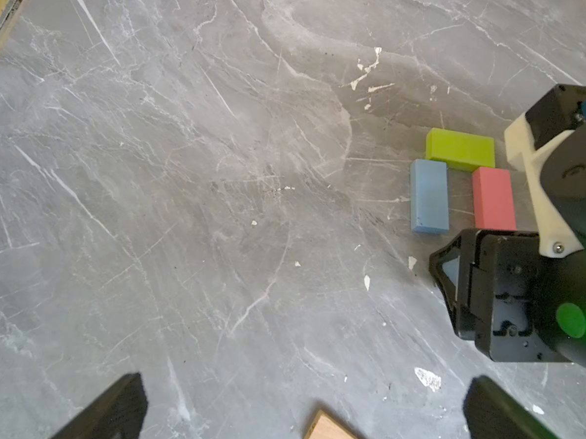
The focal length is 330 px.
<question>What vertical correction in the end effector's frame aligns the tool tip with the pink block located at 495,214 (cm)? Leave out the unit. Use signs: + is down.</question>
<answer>4.7</answer>
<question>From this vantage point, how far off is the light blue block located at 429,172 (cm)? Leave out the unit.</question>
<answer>29.6</answer>
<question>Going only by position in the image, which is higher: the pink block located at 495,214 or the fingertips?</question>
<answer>the pink block located at 495,214</answer>
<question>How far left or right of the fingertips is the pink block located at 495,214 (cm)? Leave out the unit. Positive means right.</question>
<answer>17.1</answer>
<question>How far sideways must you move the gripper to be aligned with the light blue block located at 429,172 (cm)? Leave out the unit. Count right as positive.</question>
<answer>11.8</answer>
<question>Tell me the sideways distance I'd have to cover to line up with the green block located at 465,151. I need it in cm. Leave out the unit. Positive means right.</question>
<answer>15.5</answer>
